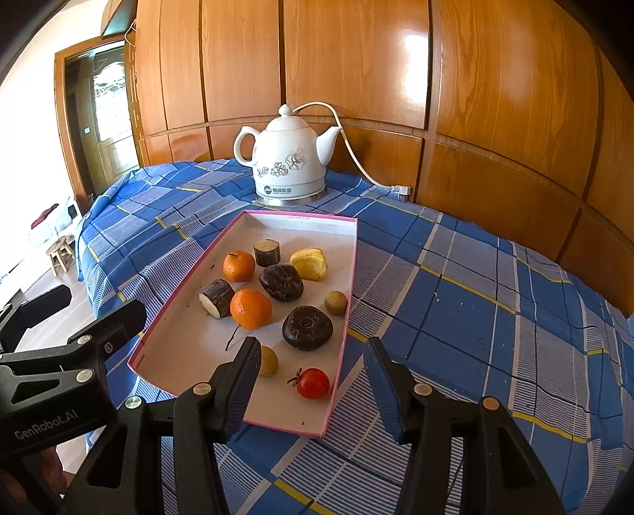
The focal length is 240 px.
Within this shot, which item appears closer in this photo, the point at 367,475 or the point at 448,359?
the point at 367,475

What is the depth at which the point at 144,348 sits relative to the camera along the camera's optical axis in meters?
0.194

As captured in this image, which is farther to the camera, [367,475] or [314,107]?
[314,107]

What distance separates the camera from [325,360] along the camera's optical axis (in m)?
0.218

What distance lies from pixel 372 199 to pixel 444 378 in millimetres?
389

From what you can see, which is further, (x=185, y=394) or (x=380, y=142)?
(x=380, y=142)

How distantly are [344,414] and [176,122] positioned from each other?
1216 mm

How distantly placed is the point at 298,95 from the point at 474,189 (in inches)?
19.04

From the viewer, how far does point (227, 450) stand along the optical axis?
155mm

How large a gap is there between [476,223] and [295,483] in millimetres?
563

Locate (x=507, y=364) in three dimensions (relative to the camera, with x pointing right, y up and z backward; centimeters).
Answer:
(22.8, -10.2, -20.3)

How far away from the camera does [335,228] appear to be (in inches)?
14.59

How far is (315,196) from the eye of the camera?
0.480 metres

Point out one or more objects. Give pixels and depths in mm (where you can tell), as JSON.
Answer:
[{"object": "red tomato", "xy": [312, 382], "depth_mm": 178}, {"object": "pink-rimmed white tray", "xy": [349, 261]}, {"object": "white floral kettle", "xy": [289, 158], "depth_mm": 407}, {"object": "yellow fruit", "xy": [309, 263], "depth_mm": 293}]

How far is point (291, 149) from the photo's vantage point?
0.401m

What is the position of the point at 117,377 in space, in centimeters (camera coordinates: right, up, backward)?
(-22.9, -11.8, -19.9)

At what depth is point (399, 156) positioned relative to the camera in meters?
0.474

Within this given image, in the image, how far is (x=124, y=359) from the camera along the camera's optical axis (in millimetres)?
217
